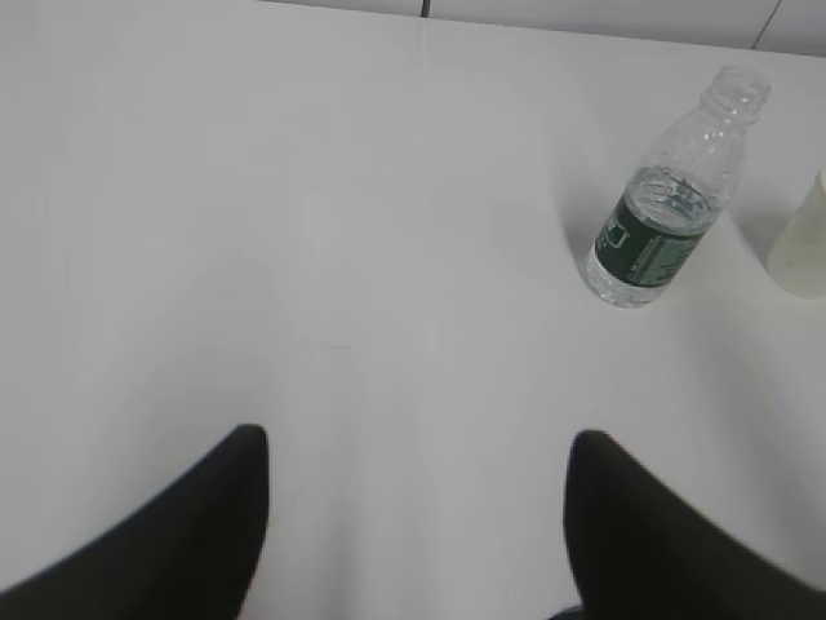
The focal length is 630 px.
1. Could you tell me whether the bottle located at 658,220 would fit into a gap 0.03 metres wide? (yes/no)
No
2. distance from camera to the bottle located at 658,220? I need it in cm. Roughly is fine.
37 centimetres
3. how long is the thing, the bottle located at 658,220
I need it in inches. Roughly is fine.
6 inches
